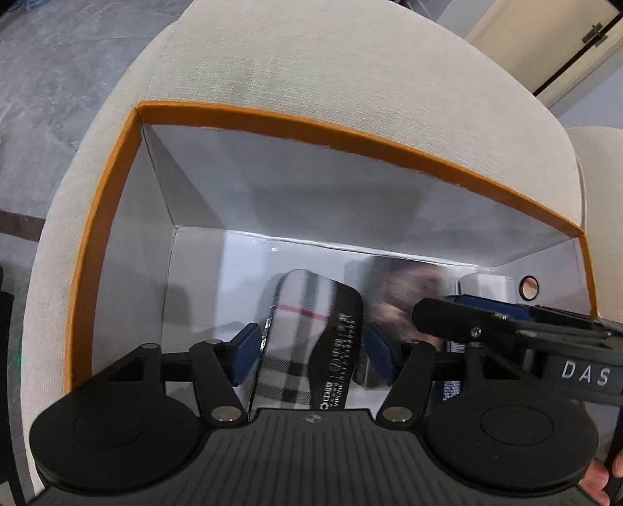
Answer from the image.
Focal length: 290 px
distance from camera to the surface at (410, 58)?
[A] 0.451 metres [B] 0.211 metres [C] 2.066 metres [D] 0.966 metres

B

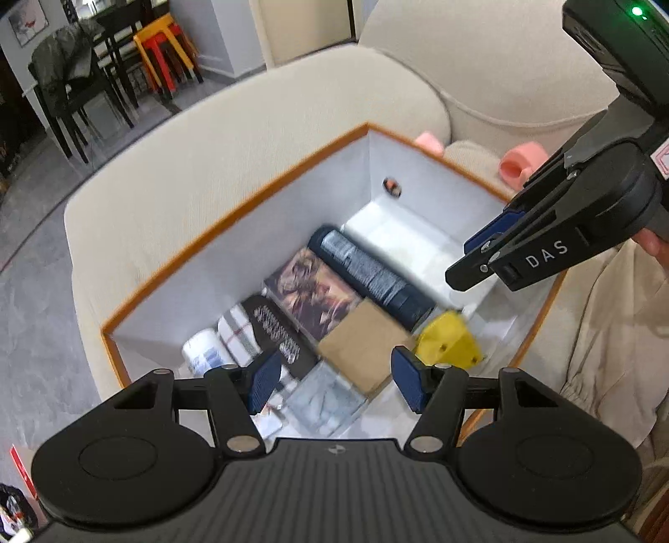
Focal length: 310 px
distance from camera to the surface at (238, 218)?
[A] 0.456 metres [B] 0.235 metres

B

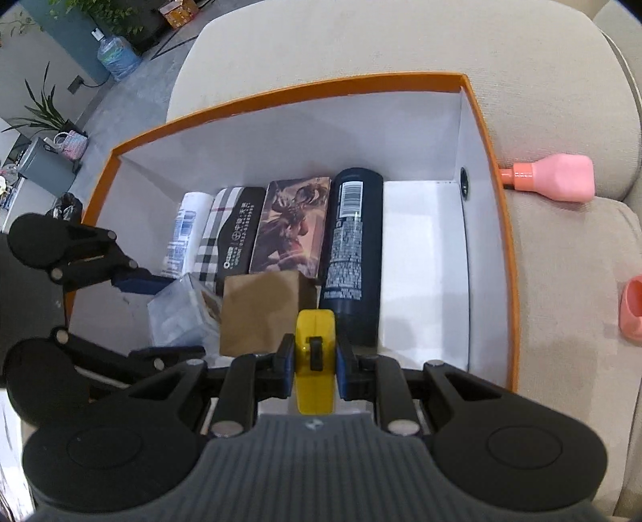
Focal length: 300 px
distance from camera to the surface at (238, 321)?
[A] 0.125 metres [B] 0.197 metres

B

